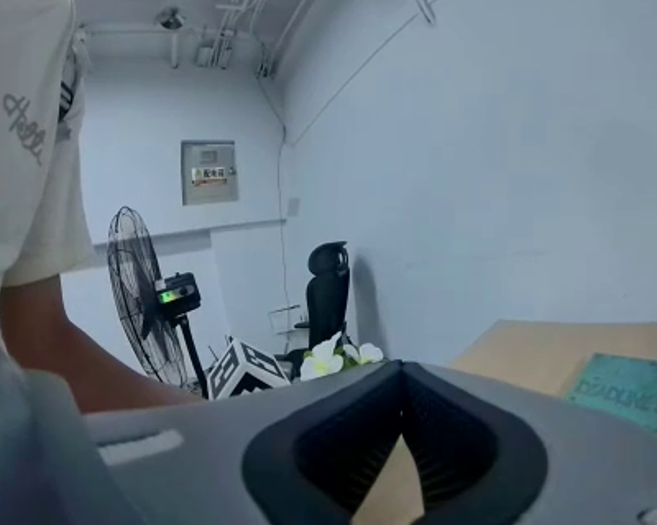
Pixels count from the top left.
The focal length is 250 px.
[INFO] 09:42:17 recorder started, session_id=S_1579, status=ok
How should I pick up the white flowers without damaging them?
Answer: Grip them gently from below the blooms so the petals don't get crushed or bent.
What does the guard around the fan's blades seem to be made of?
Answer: It looks like thin, dark metal wire.
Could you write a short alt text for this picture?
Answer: A gripper's view of a pale-walled room with a person's arm at the left, a standing fan, a black high-backed chair and white flowers.
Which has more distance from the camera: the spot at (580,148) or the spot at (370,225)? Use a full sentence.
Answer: Comparing the spot at (370,225) with the spot at (580,148), the object at greater depth is the spot at (370,225).
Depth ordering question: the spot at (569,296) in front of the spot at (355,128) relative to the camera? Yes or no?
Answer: yes
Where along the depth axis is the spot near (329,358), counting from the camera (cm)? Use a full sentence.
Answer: The range from the camera to the spot near (329,358) is 29.5 centimetres.
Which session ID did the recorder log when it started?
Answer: S_1579
